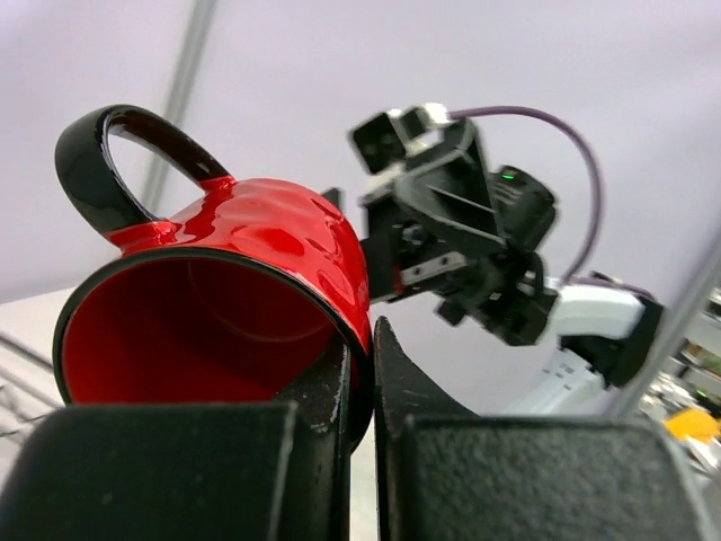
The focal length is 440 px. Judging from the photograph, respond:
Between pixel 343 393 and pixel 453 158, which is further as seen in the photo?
pixel 453 158

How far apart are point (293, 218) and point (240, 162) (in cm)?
79.6

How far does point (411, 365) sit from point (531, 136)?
0.754 meters

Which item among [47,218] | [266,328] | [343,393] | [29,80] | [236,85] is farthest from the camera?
[236,85]

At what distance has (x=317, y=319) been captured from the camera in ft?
0.596

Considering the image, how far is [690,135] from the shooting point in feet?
2.314

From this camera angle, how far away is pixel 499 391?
2.814 ft

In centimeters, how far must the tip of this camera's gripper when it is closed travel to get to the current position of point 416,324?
72.3

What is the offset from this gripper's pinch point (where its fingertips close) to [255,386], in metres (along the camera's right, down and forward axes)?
(-0.042, 0.026, 0.024)

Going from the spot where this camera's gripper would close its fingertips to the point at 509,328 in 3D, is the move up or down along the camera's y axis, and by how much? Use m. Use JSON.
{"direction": "down", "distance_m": 0.030}

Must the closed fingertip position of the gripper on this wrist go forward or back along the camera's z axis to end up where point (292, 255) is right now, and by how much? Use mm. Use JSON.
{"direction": "back", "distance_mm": 26}

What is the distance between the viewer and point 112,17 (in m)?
0.685

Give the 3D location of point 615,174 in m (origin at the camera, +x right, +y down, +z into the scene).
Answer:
(0.420, -0.166, 0.740)

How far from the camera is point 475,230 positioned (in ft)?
0.785

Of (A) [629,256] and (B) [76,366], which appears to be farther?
(A) [629,256]

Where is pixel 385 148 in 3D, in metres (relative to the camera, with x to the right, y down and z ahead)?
(0.015, -0.100, 0.355)

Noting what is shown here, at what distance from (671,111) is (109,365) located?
855 millimetres

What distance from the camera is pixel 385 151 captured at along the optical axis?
14.00 inches

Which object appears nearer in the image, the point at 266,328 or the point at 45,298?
the point at 266,328

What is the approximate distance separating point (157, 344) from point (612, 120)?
0.794 metres

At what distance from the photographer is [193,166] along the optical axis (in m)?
0.159

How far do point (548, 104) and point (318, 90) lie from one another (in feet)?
1.339

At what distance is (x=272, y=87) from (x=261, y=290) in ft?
2.506

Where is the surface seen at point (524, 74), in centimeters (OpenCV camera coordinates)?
(26.5, -33.3, 73.8)

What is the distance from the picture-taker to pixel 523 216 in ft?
1.144

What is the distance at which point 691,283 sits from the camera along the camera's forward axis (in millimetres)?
753

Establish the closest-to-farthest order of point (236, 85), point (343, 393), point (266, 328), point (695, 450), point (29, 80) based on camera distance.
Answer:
point (343, 393) → point (266, 328) → point (29, 80) → point (236, 85) → point (695, 450)
